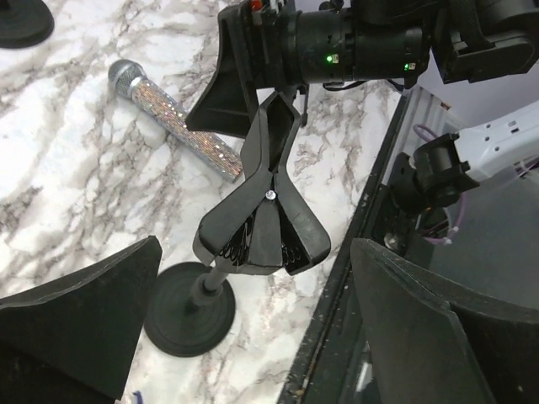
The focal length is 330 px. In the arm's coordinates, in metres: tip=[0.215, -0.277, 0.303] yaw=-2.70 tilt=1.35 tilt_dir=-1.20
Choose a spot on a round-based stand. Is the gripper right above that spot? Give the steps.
Round-based stand: pixel (184, 328)
Spot straight below the gripper: (257, 247)
Gap right in the picture ≈ -0.006 m
Gap up in the picture ≈ -0.006 m
Picture right, in the arm's axes = (cos(yaw), sin(yaw)) = (cos(-2.70), sin(-2.70)) = (-0.904, -0.427)
Picture up, in the arm's axes = (-sin(yaw), cos(yaw)) = (0.427, -0.904)
Move = gap right × picture right + gap up × picture up = -0.006 × (-0.904, -0.427) + (-0.006) × (0.427, -0.904) = (0.003, 0.008) m
New position = tip + move = (0.215, -0.277) + (0.003, 0.008) = (0.218, -0.269) m
Length of the move = √(0.003² + 0.008²) = 0.009 m
Lined up (within 0.02 m)? 0.009 < 0.02, so yes
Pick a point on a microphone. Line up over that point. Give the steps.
Microphone: pixel (128, 79)
Spot straight below the gripper: (257, 247)
Gap right in the picture ≈ -0.124 m
Gap up in the picture ≈ 0.314 m
Picture right, in the arm's axes = (cos(yaw), sin(yaw)) = (cos(-2.70), sin(-2.70)) = (-0.904, -0.427)
Picture up, in the arm's axes = (-sin(yaw), cos(yaw)) = (0.427, -0.904)
Move = gap right × picture right + gap up × picture up = -0.124 × (-0.904, -0.427) + 0.314 × (0.427, -0.904) = (0.246, -0.231) m
New position = tip + move = (0.215, -0.277) + (0.246, -0.231) = (0.461, -0.508) m
Length of the move = √(0.246² + (-0.231)²) = 0.337 m
Lined up already (within 0.02 m)? 0.337 ≥ 0.02, so no
